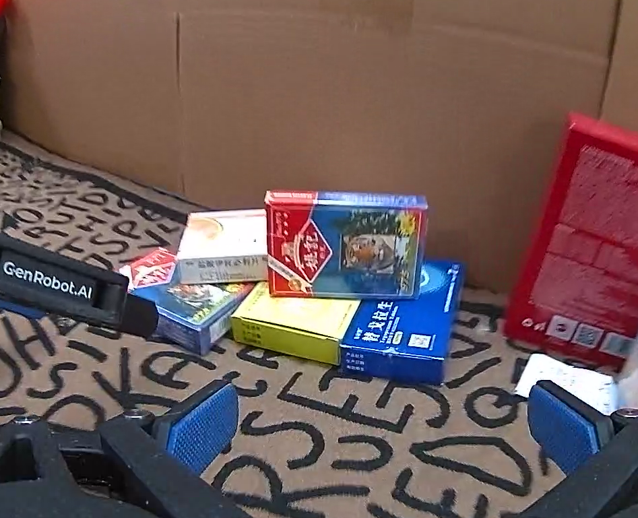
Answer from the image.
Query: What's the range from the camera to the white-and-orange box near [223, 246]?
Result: 31.8 centimetres
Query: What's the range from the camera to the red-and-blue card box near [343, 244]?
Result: 28.7 centimetres
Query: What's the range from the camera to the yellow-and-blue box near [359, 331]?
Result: 27.7 centimetres
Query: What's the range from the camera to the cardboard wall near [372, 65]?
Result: 32.7 centimetres
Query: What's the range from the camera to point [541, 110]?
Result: 28.1 centimetres
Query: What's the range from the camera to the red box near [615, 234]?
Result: 23.5 centimetres
